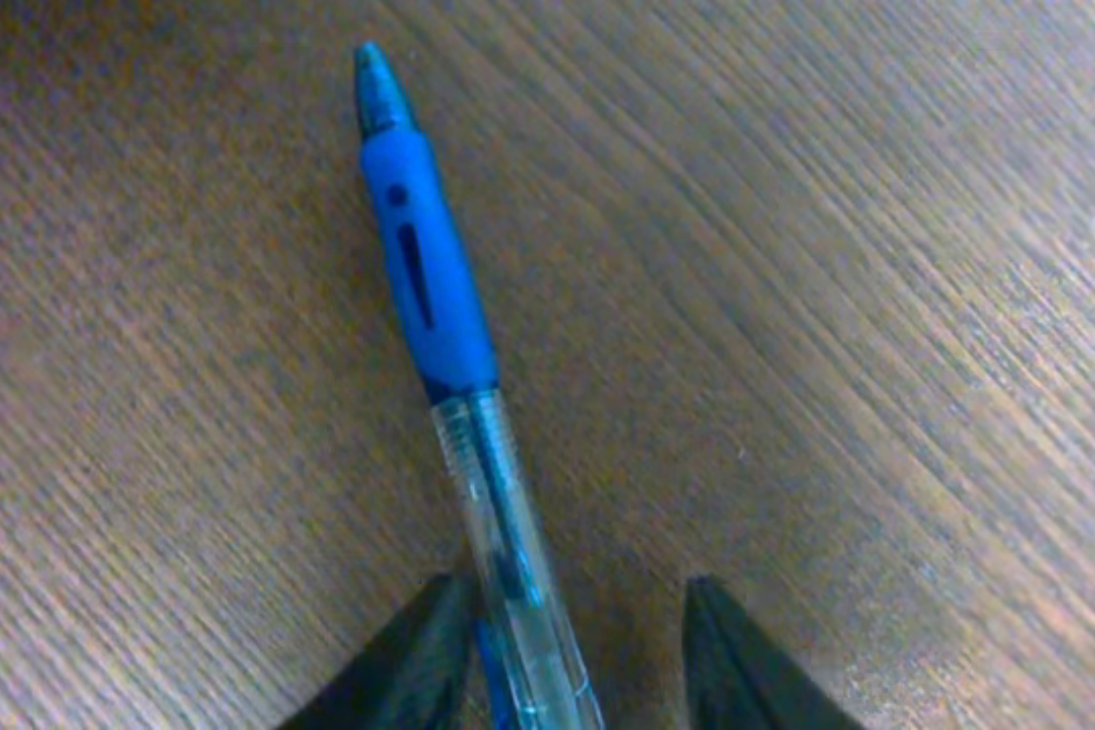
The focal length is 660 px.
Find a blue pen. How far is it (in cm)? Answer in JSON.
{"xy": [432, 284], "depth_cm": 9.7}
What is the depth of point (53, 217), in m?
0.101
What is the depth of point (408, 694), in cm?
6.4
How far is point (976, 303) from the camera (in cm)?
11.8
